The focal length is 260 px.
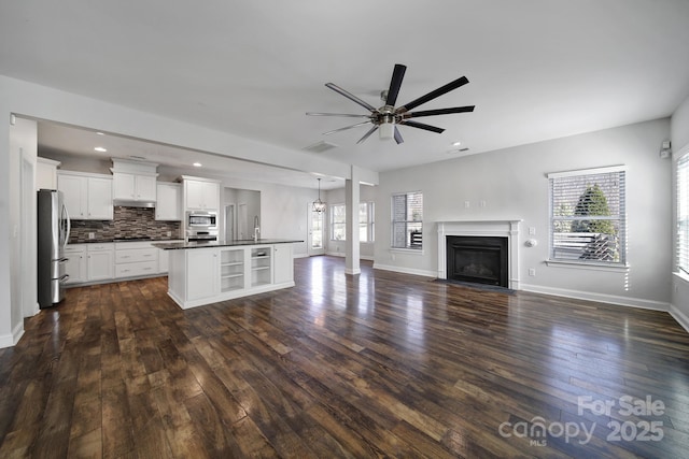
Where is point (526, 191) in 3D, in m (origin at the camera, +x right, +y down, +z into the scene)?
(3.48, -0.72, 4.87)

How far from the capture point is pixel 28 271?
11.0 feet

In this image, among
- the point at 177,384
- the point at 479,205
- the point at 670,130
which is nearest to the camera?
the point at 177,384

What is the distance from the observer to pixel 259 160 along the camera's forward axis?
15.4ft

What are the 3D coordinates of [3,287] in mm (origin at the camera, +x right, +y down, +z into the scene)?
(-3431, 585, 2570)

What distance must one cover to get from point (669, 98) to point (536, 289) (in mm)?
3188

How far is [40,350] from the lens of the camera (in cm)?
250

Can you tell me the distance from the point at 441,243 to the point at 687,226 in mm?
3404

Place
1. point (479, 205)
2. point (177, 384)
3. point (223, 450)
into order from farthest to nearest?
point (479, 205)
point (177, 384)
point (223, 450)

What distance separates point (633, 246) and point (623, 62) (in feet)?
9.61

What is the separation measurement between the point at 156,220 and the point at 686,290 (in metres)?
9.61

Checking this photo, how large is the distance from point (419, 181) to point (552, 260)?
125 inches

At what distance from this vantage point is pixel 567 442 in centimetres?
147

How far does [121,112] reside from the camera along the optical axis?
3244 mm

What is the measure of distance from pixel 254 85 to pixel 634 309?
19.8 ft

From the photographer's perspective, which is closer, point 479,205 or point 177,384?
point 177,384

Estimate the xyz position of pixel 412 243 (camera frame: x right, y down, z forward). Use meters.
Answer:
(1.81, 0.37, 6.77)

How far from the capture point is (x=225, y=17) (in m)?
1.89

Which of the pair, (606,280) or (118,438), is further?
(606,280)

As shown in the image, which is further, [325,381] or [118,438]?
[325,381]

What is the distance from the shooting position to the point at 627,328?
10.1 ft

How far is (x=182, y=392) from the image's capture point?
1.89 metres

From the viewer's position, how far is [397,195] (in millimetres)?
6934
